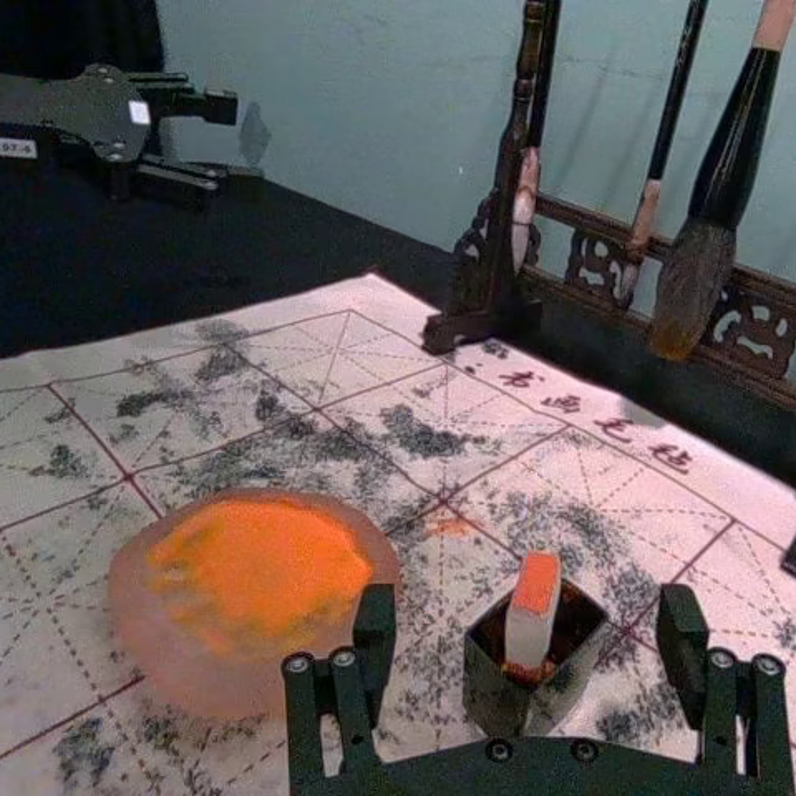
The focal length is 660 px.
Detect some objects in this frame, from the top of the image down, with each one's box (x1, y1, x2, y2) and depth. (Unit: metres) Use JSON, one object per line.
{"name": "calligraphy brush", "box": [511, 0, 562, 270], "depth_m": 0.379}
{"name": "orange-tipped white block", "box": [506, 552, 561, 682], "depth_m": 0.159}

